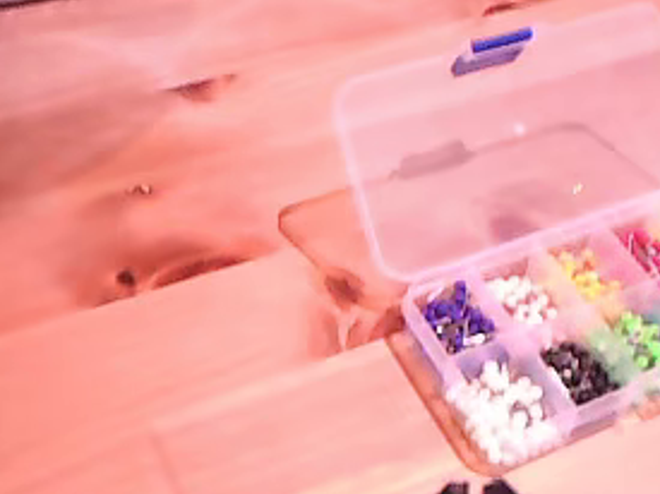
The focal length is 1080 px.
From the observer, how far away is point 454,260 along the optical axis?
1.138ft

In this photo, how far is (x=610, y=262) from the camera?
1.135 feet

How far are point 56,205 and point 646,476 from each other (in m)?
0.21

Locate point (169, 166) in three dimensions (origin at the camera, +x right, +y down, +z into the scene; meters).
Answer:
(-0.056, -0.028, 0.392)

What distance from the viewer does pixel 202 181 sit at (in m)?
0.39

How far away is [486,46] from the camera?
36.0 centimetres

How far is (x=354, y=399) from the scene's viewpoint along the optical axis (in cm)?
32.6

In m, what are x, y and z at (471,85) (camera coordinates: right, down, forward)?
(0.049, -0.056, 0.371)

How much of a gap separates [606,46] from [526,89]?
0.106 feet

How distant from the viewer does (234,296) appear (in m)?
0.35

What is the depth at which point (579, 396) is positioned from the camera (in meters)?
0.32

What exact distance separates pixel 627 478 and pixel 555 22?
0.22m

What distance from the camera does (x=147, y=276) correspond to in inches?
14.04

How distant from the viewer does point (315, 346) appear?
339 mm

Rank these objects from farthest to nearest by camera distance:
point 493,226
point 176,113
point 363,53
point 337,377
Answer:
point 363,53, point 176,113, point 493,226, point 337,377

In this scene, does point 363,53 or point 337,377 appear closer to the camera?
point 337,377

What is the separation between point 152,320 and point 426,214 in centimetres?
10.1

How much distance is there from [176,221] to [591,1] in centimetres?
21.7

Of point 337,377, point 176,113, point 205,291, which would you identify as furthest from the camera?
point 176,113

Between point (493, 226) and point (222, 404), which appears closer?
point (222, 404)

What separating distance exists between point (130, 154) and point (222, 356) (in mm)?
96

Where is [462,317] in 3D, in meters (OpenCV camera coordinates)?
(0.041, 0.022, 0.337)

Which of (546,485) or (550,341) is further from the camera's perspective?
(550,341)
